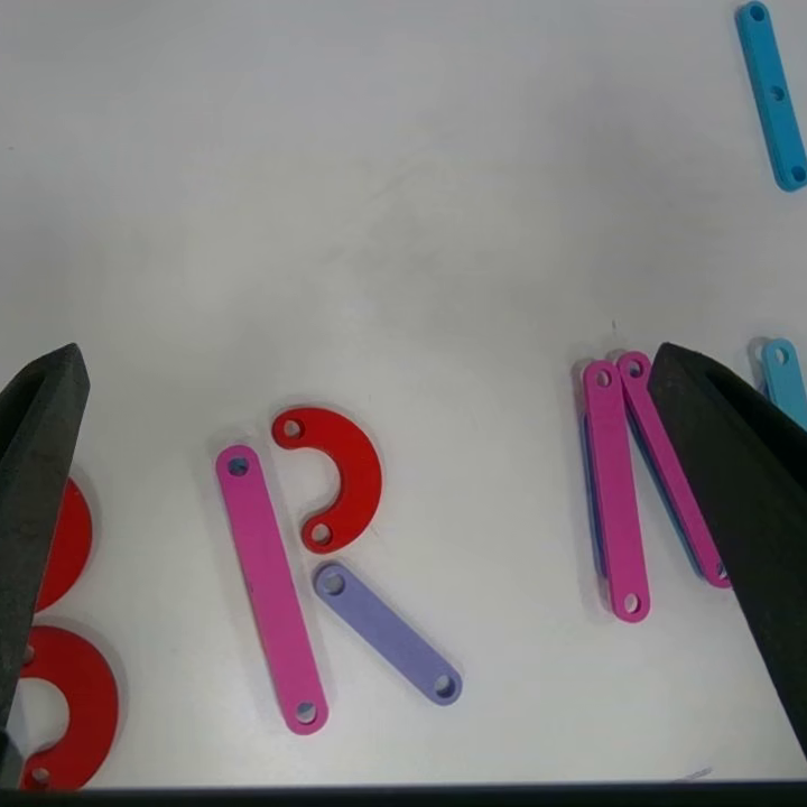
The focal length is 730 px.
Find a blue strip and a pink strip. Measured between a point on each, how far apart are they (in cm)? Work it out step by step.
Blue strip: pixel (770, 113), depth ≈ 41.8 cm
Pink strip: pixel (238, 463), depth ≈ 33.3 cm
Gap in the image plane ≈ 35.9 cm
Depth gap = 41.8 - 33.3 = 8.5 cm
Total distance = sqrt(gap in the image plane^2 + depth gap^2) = sqrt(35.9^2 + 8.5^2) = 36.9 cm
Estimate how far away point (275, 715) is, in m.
0.32
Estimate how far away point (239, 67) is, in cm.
36.6
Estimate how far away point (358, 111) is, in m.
0.38
